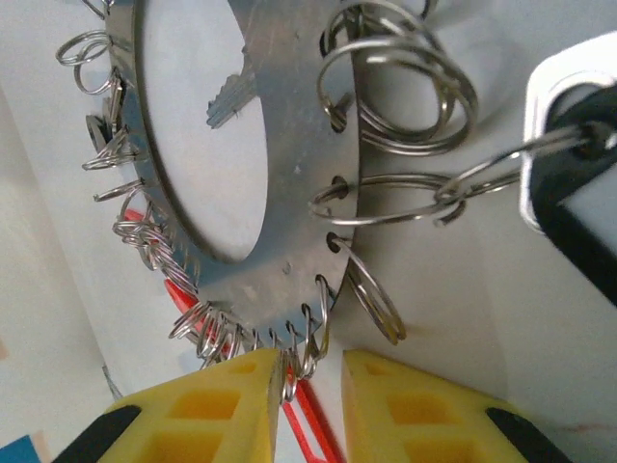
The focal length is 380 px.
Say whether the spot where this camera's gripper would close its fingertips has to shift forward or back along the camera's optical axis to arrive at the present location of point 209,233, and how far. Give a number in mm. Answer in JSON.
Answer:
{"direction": "forward", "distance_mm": 41}

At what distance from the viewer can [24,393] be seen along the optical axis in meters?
0.581

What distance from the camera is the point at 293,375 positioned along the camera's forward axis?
4.09 inches

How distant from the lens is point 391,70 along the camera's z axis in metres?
0.061

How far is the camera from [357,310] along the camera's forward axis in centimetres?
8.5

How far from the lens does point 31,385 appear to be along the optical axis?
58.6 cm

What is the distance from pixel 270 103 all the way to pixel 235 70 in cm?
2.4

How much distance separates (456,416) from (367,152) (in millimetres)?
48

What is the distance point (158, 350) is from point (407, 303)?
0.239m

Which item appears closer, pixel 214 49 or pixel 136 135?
pixel 214 49

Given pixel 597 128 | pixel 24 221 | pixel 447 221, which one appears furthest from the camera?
pixel 24 221

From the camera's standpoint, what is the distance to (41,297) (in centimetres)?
59.1

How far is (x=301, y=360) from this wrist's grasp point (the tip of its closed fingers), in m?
0.005

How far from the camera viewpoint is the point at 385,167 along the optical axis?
0.223 feet

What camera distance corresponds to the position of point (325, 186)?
0.071 m

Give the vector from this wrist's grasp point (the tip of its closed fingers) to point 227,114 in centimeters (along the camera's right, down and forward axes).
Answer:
(-2.3, -6.5, 0.9)

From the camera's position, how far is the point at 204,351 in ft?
0.491

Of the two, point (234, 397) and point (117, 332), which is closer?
point (234, 397)

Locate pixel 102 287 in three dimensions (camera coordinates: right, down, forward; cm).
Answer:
(-20.5, 5.7, 37.8)

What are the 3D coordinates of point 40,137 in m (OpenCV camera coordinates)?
(-0.275, -0.097, 0.389)

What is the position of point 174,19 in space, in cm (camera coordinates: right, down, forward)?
(-3.9, -6.2, 10.9)

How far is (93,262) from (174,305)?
0.232 meters

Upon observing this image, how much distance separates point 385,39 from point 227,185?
0.072 meters

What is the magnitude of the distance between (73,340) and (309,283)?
68.3 centimetres

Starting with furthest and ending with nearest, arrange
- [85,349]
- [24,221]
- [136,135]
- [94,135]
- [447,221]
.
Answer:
[85,349]
[24,221]
[94,135]
[136,135]
[447,221]

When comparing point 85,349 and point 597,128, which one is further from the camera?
point 85,349

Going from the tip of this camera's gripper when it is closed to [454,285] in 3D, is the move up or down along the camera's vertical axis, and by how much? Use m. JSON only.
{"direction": "up", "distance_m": 0.024}
